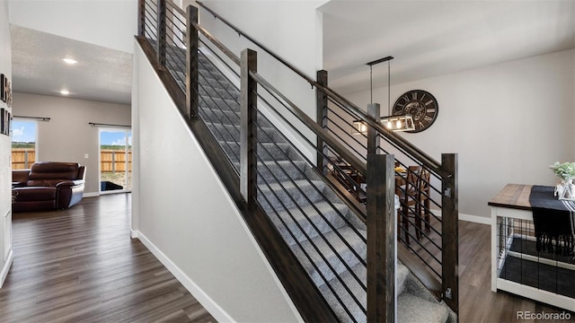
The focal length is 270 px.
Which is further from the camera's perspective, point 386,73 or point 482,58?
point 386,73

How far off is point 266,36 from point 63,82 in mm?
4592

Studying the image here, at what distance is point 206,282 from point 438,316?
155 centimetres

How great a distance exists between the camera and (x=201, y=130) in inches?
83.7

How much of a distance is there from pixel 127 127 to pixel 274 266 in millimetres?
7993

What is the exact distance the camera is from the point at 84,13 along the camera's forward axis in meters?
3.26

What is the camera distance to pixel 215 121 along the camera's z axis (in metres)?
2.70

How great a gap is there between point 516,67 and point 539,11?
5.77 feet

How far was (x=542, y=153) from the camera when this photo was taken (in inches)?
160

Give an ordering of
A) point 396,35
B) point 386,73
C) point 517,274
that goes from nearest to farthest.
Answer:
point 517,274 → point 396,35 → point 386,73

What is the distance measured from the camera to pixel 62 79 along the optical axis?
512 cm

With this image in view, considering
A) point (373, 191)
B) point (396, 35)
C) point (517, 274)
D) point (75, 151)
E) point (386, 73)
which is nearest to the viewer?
point (373, 191)

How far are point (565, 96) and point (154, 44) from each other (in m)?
5.80

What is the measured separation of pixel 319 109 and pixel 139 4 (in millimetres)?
2923

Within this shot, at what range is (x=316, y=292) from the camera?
4.38 feet

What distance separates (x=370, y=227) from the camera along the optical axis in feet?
3.43

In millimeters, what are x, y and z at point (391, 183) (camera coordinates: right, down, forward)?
(393, 83, 1024)

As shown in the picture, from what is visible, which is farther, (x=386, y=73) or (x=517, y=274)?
(x=386, y=73)

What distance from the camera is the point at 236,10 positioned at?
12.6ft

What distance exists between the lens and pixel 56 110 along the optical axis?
6715mm

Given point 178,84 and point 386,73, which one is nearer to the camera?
point 178,84

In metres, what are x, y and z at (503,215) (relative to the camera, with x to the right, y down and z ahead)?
(1.85, 0.47, 2.32)

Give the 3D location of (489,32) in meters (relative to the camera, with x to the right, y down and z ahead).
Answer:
(2.45, -1.57, 3.29)
